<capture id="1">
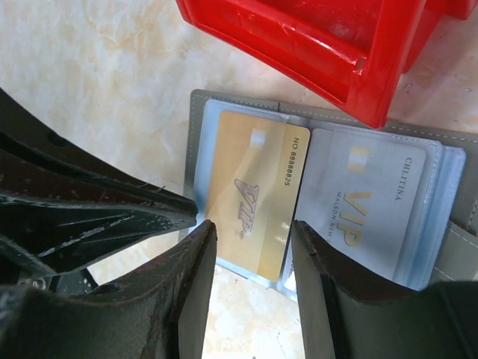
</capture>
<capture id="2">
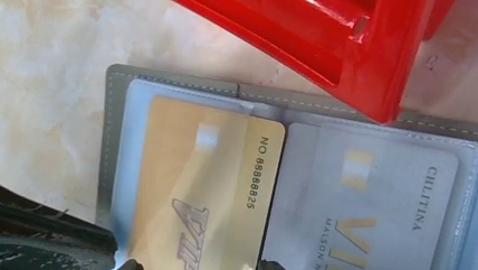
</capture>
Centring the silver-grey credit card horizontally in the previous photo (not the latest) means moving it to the left.
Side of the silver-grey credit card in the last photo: right.
